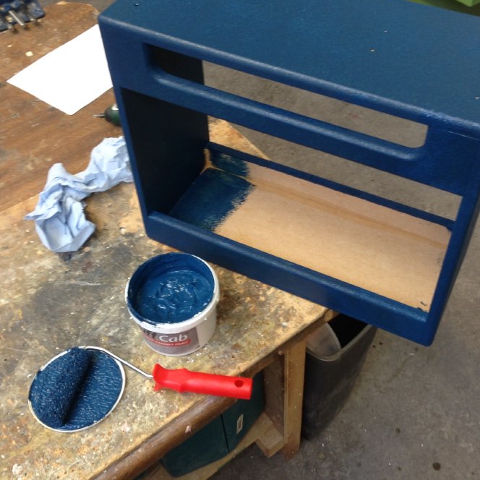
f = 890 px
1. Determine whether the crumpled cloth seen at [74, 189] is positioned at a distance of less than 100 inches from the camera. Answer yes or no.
yes
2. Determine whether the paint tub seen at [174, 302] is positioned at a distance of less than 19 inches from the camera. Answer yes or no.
no
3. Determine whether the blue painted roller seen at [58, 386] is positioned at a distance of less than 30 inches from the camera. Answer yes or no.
no
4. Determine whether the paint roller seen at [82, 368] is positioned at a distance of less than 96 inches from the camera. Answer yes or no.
yes
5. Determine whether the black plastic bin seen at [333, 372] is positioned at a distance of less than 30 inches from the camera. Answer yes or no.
no
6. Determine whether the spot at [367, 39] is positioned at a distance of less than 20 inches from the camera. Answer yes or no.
no
